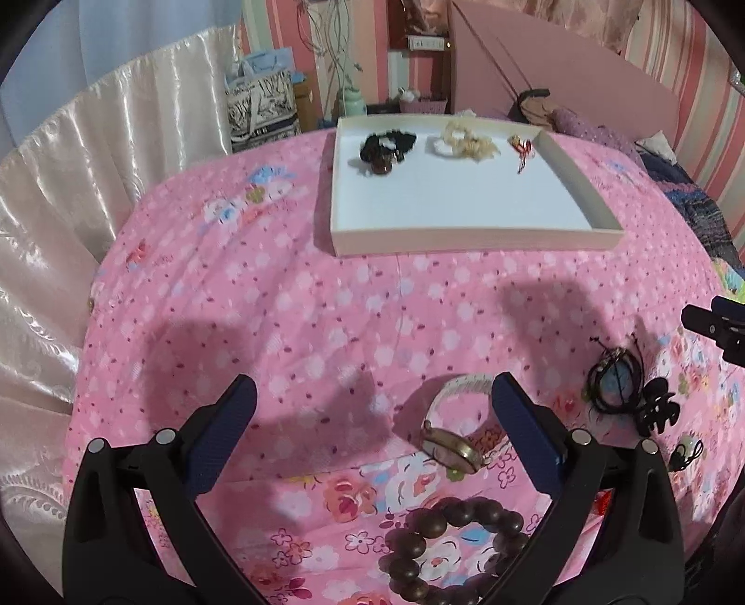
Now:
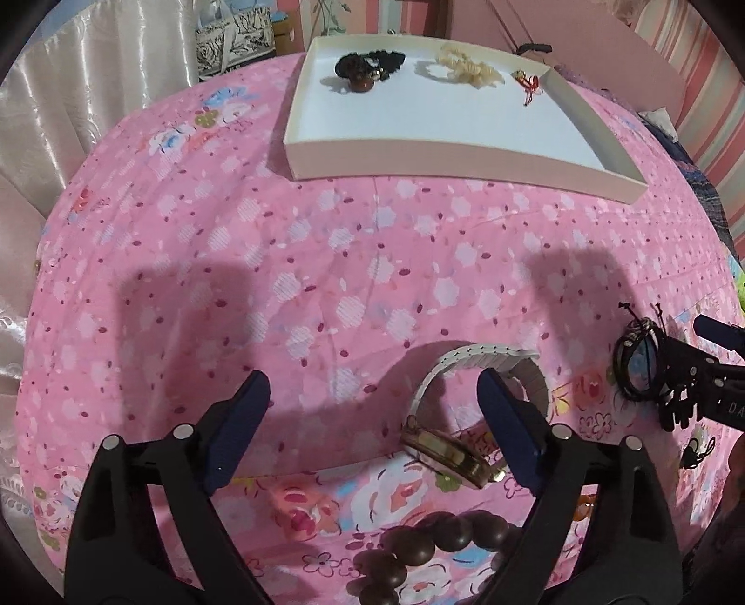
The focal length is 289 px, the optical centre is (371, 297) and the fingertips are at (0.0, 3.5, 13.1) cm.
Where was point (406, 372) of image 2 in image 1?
[423, 396]
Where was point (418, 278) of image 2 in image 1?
[431, 330]
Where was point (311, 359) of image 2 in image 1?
[356, 388]
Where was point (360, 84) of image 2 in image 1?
[380, 168]
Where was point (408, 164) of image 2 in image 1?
[422, 245]
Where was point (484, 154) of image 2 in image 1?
[481, 233]
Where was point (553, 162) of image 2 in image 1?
[536, 231]
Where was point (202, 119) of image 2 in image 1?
[251, 195]
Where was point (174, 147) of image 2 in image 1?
[231, 219]
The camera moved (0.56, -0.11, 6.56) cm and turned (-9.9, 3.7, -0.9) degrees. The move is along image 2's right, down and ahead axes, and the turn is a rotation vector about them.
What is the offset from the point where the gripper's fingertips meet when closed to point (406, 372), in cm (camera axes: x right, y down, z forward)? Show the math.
Match in image 1: (423, 396)
Lens distortion: too large to triangulate
Estimated depth ≈ 13.7 cm
Right of the camera ≈ 1.7 cm
Down from the camera ≈ 3.7 cm
From the fingertips = (right, down, depth) − fingertips = (1.7, 3.7, 13.7) − (0.0, 3.5, 13.1) = (1.7, 0.2, 0.6) cm
Between the fingers? maybe
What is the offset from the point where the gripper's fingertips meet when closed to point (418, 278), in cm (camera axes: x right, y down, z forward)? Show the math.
Match in image 1: (431, 330)
Lens distortion: small
With the camera's turn undone = (431, 330) rotated by (9.9, -3.7, 0.9) degrees = (411, 281)
Disparity in x = 411 − 418 = -7 px, too small to triangulate
Estimated depth ≈ 15.6 cm
Right of the camera = (x − centre x) × depth ÷ focal length = (418 − 371) × 15.6 ÷ 289 = 2.5 cm
Down from the camera = (y − centre y) × depth ÷ focal length = (278 − 297) × 15.6 ÷ 289 = -1.0 cm
From the fingertips = (right, down, depth) − fingertips = (2.5, -1.0, 15.6) − (0.0, 3.5, 13.1) = (2.5, -4.5, 2.5) cm
Between the fingers? no
